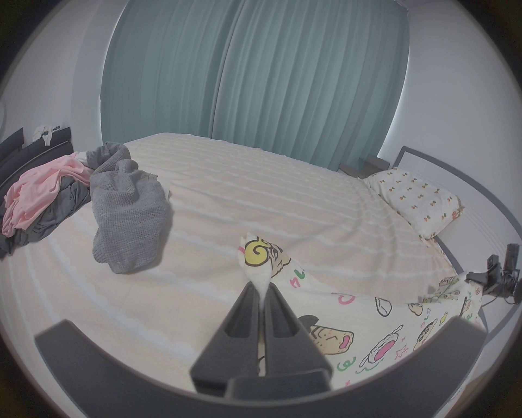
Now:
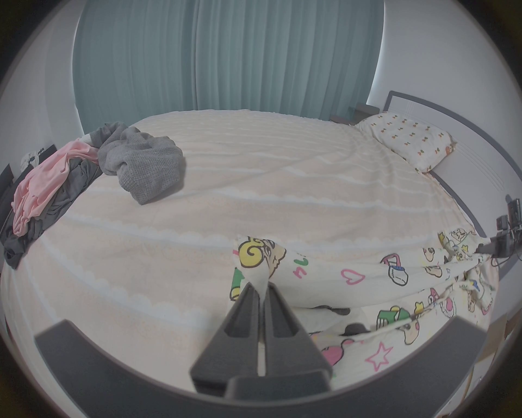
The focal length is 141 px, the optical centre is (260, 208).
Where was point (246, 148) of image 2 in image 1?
[243, 213]
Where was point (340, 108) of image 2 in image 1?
[350, 157]
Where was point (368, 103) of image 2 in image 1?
[379, 156]
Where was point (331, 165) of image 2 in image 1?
[331, 249]
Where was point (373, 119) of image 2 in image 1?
[382, 175]
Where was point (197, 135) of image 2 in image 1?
[197, 178]
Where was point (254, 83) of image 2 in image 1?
[271, 122]
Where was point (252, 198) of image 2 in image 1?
[229, 302]
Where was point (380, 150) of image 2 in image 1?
[386, 214]
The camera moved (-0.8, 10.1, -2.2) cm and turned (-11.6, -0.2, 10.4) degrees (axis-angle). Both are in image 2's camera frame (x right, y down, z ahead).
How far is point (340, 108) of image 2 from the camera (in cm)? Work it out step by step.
Match in image 1: (350, 157)
Lens distortion: too large to triangulate
Depth ≈ 117.6 cm
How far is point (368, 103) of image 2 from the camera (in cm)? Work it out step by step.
Match in image 1: (379, 156)
Lens distortion: too large to triangulate
Depth ≈ 100.9 cm
